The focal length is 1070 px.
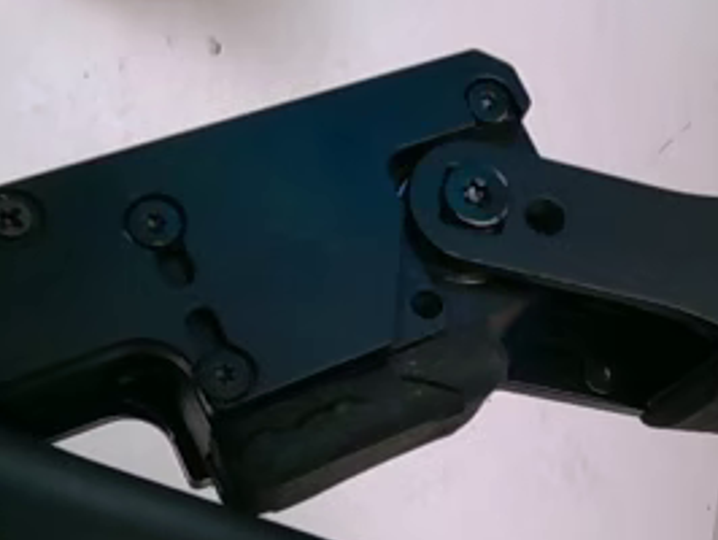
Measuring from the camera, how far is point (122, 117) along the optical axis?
0.296 m

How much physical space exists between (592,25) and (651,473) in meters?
0.245

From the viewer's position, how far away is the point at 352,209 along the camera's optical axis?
0.289 feet

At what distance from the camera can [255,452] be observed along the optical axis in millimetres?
84

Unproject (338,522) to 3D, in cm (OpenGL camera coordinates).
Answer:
(-0.7, -8.3, -35.1)

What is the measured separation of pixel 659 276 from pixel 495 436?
0.351 metres

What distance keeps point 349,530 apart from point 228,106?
0.141m

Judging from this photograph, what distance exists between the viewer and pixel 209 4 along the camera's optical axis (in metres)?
0.320

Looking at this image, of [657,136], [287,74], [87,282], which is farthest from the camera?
[657,136]

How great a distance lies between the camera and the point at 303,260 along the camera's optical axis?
8.6cm

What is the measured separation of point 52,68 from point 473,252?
8.46 inches

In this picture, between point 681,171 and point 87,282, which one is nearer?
point 87,282

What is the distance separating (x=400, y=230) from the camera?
89 mm

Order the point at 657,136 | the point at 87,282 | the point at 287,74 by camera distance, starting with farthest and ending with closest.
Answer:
the point at 657,136 → the point at 287,74 → the point at 87,282

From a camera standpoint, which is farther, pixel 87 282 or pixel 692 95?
pixel 692 95

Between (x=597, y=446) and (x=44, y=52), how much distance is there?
1.098 ft

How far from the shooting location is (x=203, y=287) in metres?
0.083

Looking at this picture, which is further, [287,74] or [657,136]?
[657,136]

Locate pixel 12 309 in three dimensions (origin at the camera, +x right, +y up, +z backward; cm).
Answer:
(-2.4, -0.3, -7.9)

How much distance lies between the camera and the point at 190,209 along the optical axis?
0.085 meters

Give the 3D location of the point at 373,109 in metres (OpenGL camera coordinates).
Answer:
(0.002, 0.013, -0.092)

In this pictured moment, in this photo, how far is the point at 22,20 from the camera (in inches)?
10.82
